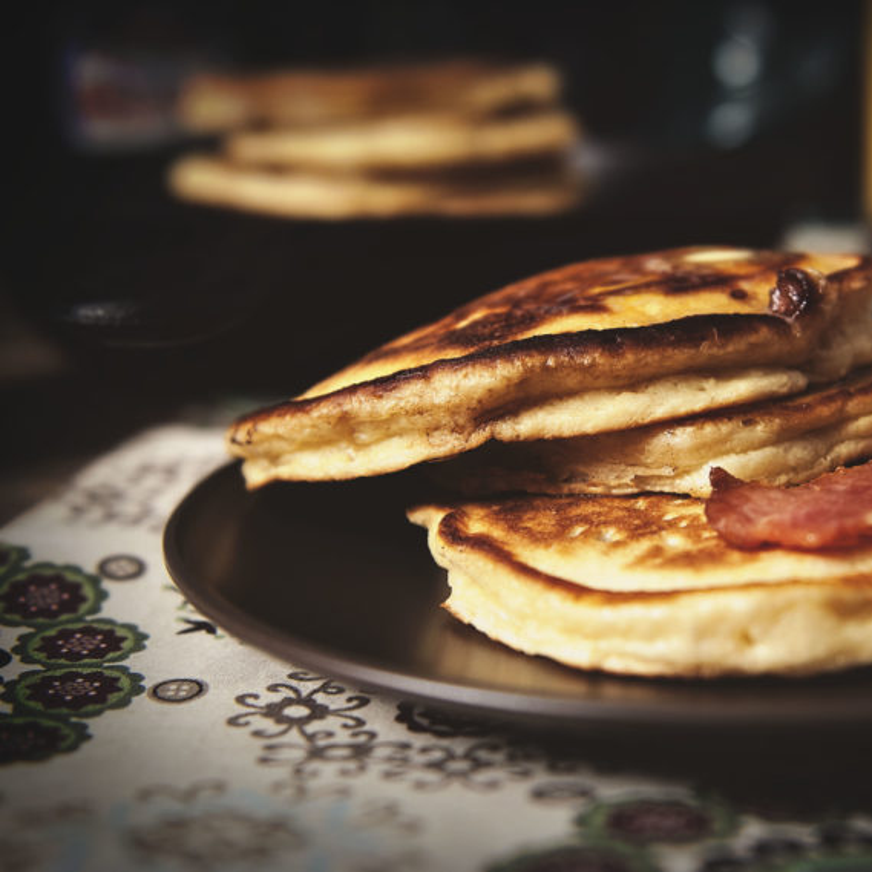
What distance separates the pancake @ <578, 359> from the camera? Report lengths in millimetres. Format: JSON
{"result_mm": 284}
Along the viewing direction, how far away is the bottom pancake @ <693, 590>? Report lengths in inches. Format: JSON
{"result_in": 9.9}
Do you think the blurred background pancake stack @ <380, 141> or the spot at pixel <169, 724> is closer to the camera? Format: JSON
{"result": "spot at pixel <169, 724>"}
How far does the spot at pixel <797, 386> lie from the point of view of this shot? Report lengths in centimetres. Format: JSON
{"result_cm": 30.1}
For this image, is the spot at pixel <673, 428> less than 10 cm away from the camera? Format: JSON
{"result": false}
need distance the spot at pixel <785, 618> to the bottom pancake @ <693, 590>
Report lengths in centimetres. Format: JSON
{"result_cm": 1.5}
